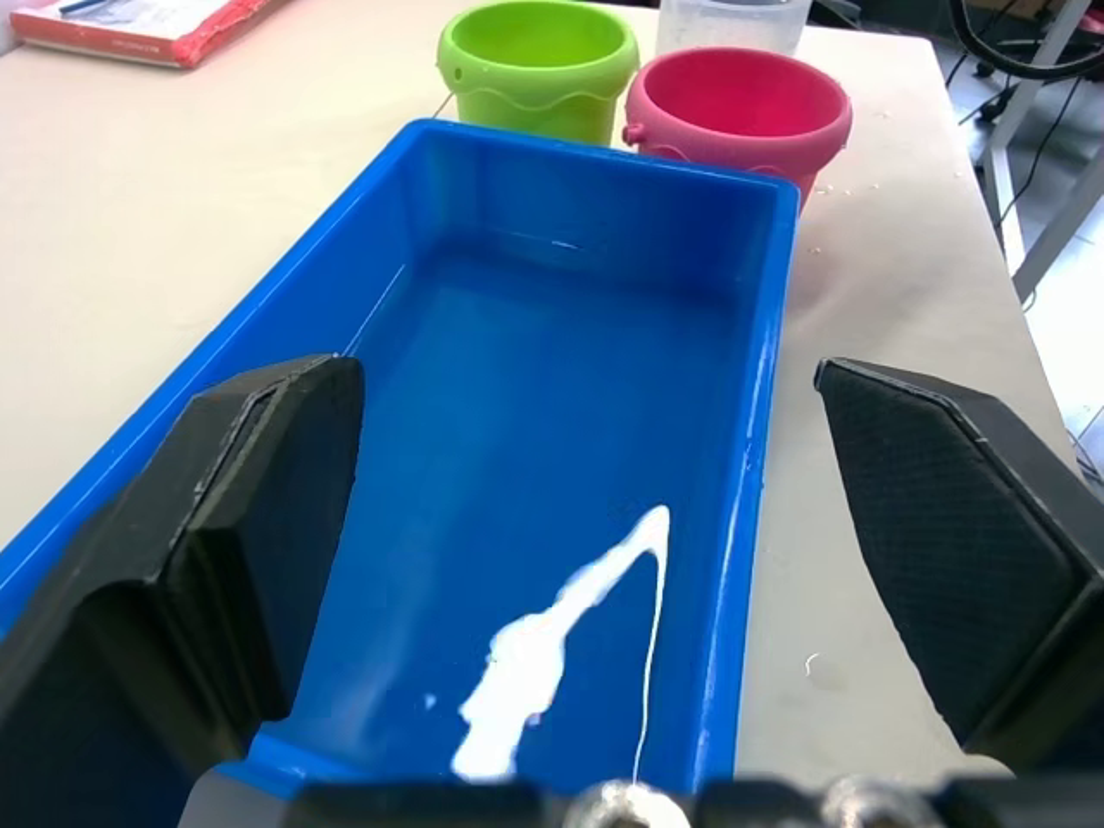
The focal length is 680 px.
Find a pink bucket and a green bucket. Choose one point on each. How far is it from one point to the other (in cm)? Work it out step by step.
Pink bucket: at (752, 111), depth ≈ 39.0 cm
Green bucket: at (508, 50), depth ≈ 42.1 cm
Offset in the image plane ≈ 15.3 cm
Depth offset = 42.1 − 39.0 = 3.1 cm
Total distance = √(offset in the image plane² + depth offset²) = √(15.3² + 3.1²) = 15.6 cm
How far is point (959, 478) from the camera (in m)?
0.07
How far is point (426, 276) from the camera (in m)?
0.37
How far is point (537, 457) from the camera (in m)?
0.29
